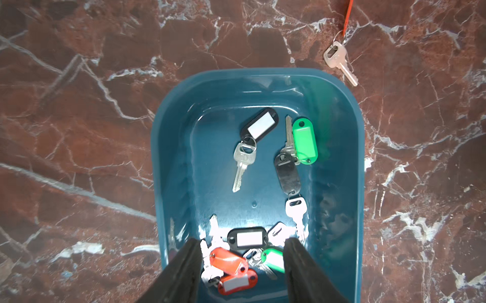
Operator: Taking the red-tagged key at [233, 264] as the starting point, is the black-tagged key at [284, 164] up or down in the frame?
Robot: up
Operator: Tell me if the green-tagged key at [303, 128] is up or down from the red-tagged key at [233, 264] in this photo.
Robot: up
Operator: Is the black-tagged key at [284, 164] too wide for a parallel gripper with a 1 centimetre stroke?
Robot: yes
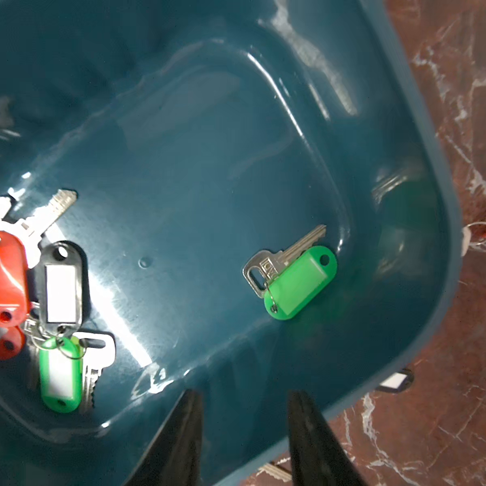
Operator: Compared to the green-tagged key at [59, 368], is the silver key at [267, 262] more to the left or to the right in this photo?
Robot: right
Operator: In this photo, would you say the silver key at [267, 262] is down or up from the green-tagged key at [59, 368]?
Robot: up
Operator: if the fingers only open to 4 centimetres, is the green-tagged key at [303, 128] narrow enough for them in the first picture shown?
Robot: yes
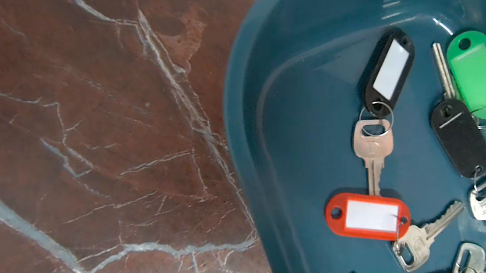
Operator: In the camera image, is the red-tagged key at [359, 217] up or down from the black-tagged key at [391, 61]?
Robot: down
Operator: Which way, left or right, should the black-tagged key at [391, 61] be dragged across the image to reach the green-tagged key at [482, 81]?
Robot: right
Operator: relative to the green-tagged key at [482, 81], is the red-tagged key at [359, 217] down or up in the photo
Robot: down
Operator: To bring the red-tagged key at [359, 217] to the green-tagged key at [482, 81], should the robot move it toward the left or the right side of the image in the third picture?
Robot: right
